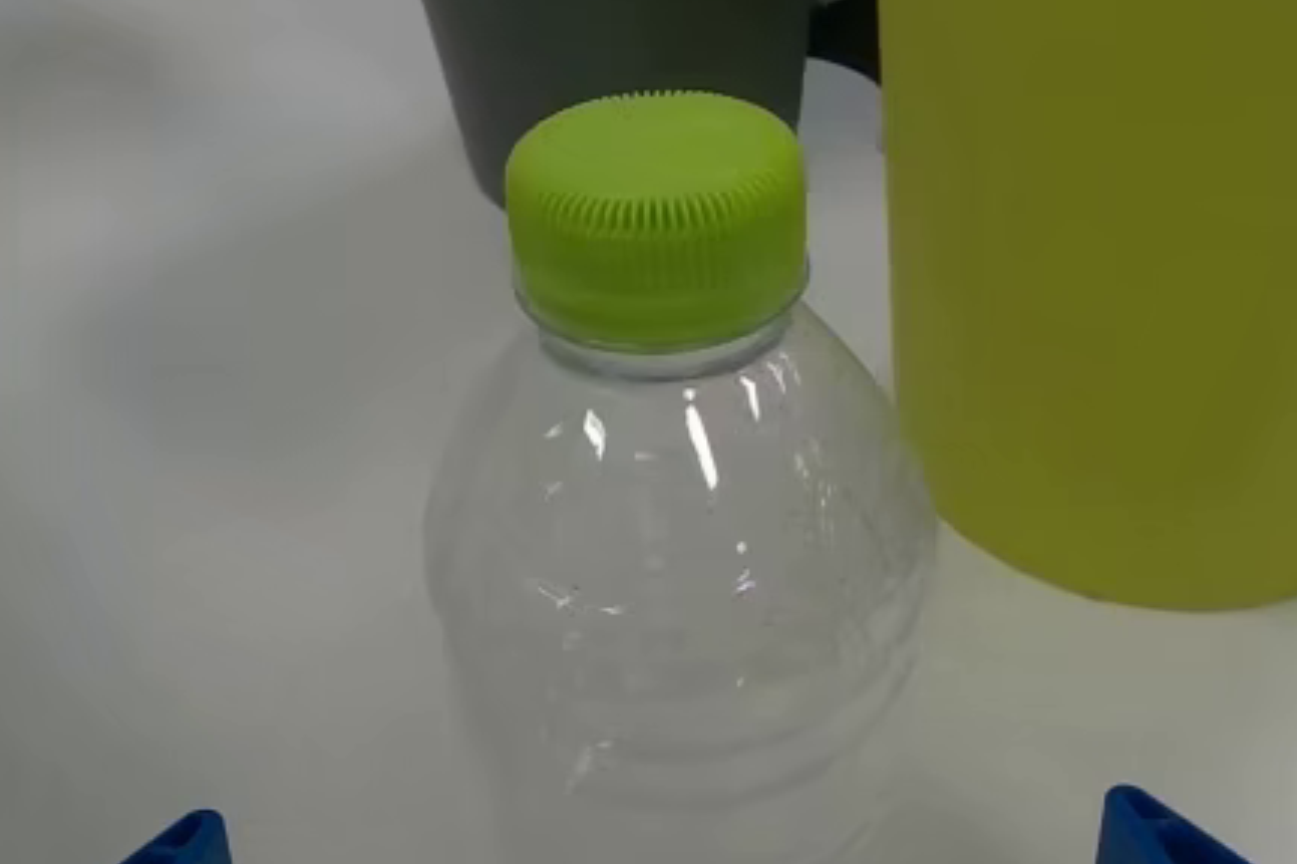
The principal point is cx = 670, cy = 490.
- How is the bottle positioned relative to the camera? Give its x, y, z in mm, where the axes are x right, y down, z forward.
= (1, 9, 129)
